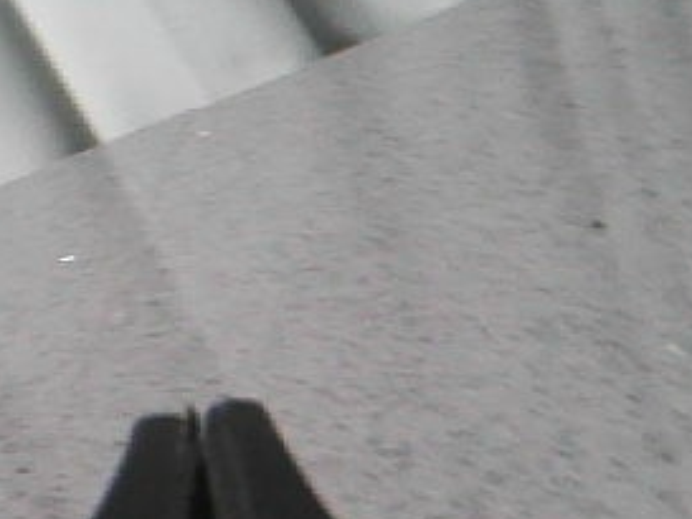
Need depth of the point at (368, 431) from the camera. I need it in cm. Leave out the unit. 32.9
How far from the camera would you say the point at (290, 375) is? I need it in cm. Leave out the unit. 37.0
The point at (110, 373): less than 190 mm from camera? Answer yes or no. no
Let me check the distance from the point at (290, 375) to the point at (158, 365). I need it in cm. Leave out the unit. 6.1
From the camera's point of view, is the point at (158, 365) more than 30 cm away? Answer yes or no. yes
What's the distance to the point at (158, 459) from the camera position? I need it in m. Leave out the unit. 0.100
